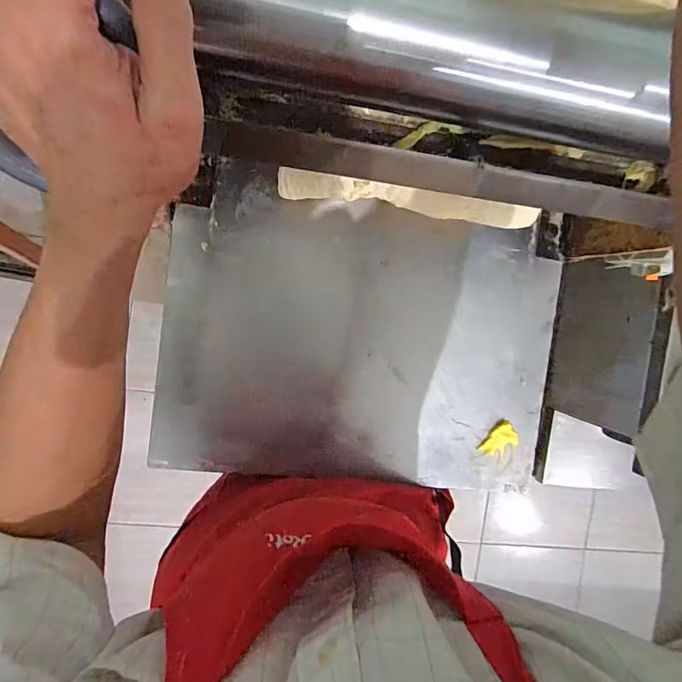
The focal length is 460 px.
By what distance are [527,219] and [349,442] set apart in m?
0.392

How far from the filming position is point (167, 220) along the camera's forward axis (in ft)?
2.024

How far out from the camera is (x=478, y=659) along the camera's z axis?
0.775 ft

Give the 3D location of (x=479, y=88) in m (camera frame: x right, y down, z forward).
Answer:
(0.121, -0.221, 0.399)

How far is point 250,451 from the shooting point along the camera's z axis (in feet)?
2.217

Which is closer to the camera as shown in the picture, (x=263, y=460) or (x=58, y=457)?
(x=58, y=457)

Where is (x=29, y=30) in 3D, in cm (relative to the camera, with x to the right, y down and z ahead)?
(-11.6, -11.5, 16.7)

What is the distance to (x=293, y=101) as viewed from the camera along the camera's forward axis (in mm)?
424

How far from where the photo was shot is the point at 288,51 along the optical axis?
395 mm

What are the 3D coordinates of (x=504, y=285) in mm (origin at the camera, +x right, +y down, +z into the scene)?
(247, -85, 699)

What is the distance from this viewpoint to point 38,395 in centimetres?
26.6

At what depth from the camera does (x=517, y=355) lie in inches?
28.02

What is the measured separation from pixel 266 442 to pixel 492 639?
0.474m

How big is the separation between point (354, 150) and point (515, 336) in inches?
17.70

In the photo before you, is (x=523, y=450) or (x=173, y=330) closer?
(x=173, y=330)

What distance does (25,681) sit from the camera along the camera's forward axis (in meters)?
0.228

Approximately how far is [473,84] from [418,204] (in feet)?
0.536

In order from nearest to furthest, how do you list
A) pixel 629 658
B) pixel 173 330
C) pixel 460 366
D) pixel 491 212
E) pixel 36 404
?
1. pixel 629 658
2. pixel 36 404
3. pixel 491 212
4. pixel 173 330
5. pixel 460 366

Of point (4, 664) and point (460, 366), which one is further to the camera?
point (460, 366)

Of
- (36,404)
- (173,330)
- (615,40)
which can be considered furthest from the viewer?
(173,330)

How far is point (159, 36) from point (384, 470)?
618mm

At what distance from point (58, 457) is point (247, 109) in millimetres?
329

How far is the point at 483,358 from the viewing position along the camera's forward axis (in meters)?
0.707
